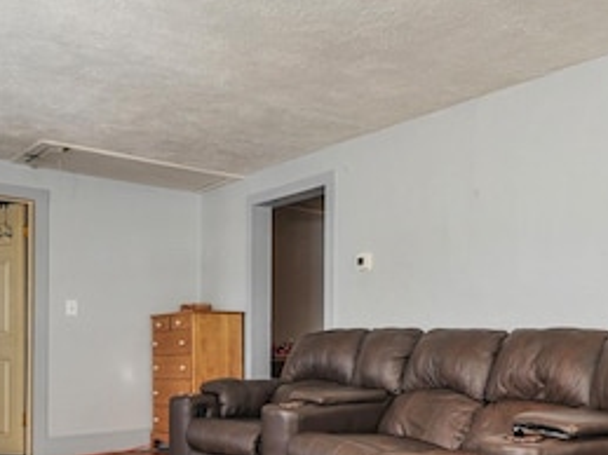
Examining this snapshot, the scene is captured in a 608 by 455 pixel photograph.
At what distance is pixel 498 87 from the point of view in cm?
392

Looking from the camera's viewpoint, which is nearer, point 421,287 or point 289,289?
point 421,287

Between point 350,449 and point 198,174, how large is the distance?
3.66m

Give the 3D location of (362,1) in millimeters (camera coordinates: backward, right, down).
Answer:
(-2979, 260, -903)

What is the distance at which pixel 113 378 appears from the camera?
627 cm

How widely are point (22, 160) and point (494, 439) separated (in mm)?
4738

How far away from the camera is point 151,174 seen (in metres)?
6.32

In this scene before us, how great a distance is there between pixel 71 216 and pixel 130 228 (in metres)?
0.50

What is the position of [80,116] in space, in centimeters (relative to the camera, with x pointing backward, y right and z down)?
(-477, -135, -66)

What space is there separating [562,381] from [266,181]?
11.9 feet

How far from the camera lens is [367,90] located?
13.3ft

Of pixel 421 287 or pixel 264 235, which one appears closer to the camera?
pixel 421 287

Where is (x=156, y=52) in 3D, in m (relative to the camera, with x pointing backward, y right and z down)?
(-3.68, -0.68, -0.82)

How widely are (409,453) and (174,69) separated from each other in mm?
2325

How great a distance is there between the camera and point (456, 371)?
11.3ft

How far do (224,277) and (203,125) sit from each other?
1.97 meters

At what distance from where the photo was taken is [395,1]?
2.96 m

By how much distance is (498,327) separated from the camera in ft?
12.3

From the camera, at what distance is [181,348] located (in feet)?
19.5

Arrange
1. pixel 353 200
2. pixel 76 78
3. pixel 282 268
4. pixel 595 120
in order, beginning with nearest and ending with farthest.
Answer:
pixel 595 120 < pixel 76 78 < pixel 353 200 < pixel 282 268

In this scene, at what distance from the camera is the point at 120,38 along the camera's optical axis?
352 centimetres

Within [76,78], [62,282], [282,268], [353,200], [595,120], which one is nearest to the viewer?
[595,120]

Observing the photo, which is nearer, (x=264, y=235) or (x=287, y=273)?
(x=264, y=235)
